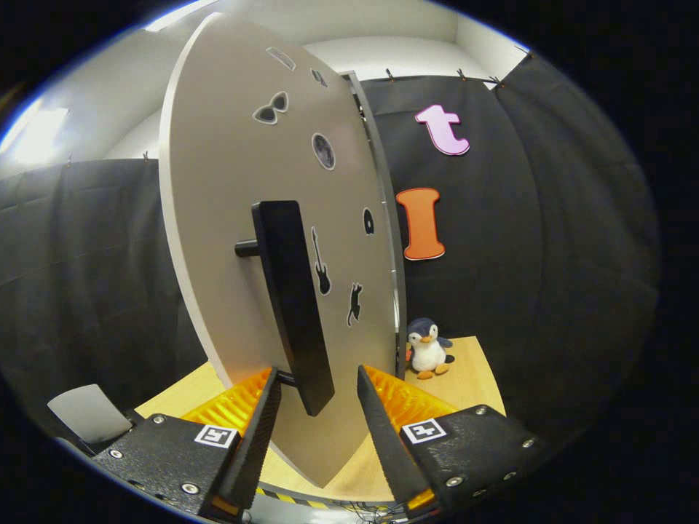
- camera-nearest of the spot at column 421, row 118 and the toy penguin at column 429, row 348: the toy penguin at column 429, row 348
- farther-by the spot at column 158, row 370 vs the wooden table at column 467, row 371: 22.4 centimeters
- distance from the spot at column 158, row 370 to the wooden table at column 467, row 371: 142.2 centimeters
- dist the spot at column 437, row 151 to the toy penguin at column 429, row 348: 93.8 centimeters
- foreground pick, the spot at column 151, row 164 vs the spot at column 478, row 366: the spot at column 478, row 366
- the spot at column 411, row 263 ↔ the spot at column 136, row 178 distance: 153.9 centimeters
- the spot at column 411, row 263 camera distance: 108.3 centimeters
